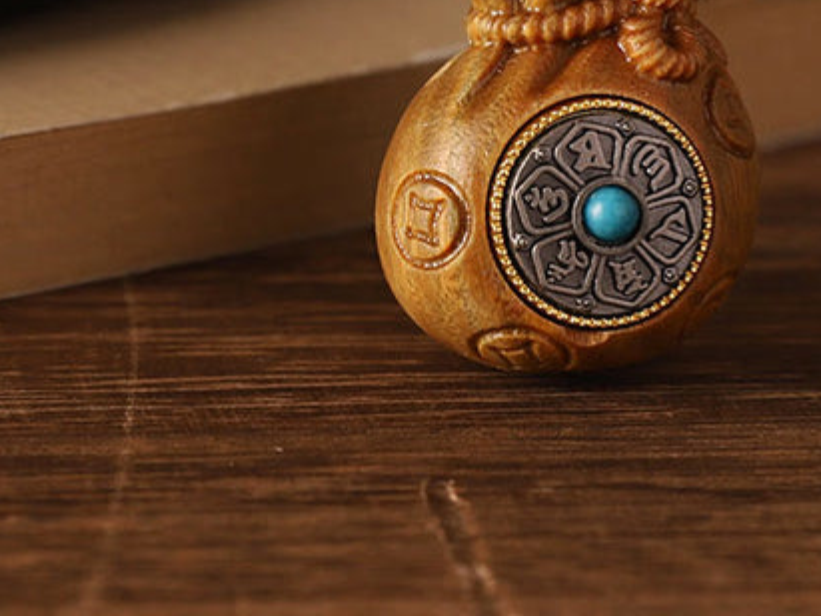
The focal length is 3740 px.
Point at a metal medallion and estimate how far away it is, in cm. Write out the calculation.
Location: (600, 213)
Edge pixels: (588, 325), (612, 97)
Apparent span = sqrt((612 - 588)^2 + (325 - 97)^2) = 229 px
Actual span ≈ 1.5 cm
Distance = focal length * actual span / apparent span = 3740 * 1.5 / 229 = 24.5 cm
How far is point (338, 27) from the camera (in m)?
0.294
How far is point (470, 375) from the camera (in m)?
0.261
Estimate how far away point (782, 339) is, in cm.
26.7
